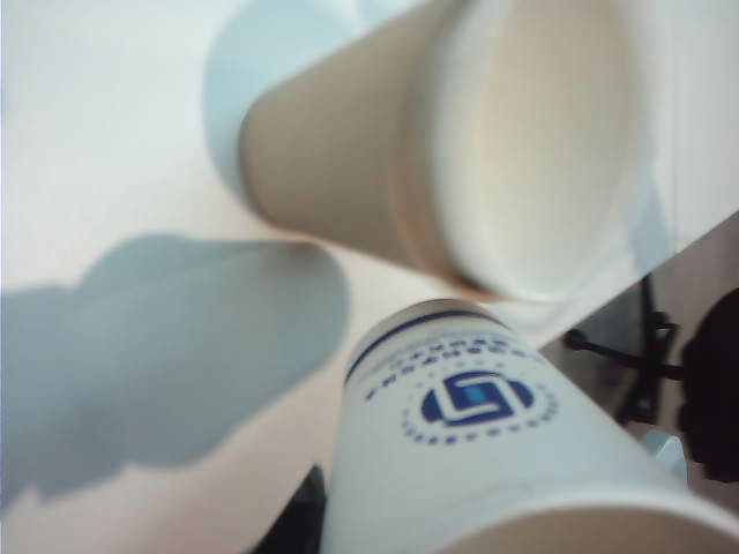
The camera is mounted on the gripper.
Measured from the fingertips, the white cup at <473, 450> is 1.2 inches away.
